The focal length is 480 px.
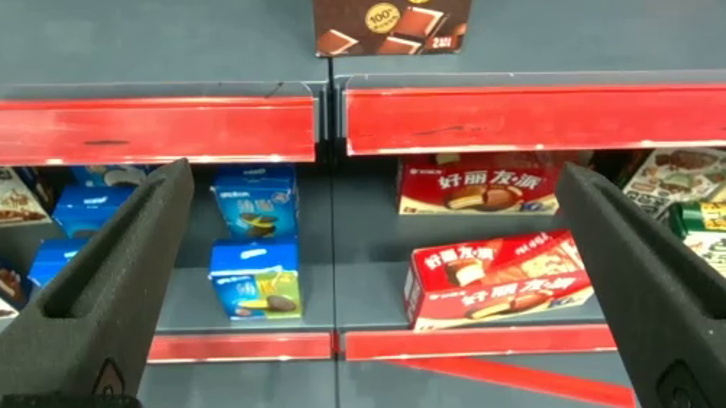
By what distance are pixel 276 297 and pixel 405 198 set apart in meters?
0.236

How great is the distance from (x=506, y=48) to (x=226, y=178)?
0.388 metres

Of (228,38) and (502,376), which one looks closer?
(228,38)

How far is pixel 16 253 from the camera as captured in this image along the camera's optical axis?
2.068ft

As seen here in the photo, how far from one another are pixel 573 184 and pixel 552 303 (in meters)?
0.552

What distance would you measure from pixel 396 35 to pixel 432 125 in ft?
0.200

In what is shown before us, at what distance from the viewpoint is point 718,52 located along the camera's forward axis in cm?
30.6

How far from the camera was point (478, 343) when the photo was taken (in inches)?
25.02

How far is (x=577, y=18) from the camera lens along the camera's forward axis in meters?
0.327

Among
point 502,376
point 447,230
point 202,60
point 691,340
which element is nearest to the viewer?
point 691,340

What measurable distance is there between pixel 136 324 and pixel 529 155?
60.7cm

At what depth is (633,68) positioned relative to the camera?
0.296 m

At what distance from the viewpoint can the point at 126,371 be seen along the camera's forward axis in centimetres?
8.5

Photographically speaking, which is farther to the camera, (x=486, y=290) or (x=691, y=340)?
(x=486, y=290)

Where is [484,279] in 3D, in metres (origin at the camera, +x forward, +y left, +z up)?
(0.554, -0.140, -0.088)

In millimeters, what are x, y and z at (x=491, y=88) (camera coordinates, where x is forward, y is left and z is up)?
(295, -80, 71)

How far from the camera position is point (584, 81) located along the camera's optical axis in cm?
29.6

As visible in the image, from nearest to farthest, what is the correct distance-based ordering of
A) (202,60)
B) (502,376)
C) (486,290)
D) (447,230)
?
1. (202,60)
2. (486,290)
3. (447,230)
4. (502,376)

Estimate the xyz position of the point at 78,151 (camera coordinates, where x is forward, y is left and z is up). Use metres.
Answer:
(0.285, 0.177, 0.033)

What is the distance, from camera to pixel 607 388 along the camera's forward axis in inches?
36.27

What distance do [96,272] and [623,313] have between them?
10.3 centimetres

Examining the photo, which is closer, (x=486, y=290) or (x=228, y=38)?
(x=228, y=38)

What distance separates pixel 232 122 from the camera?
28.8 cm
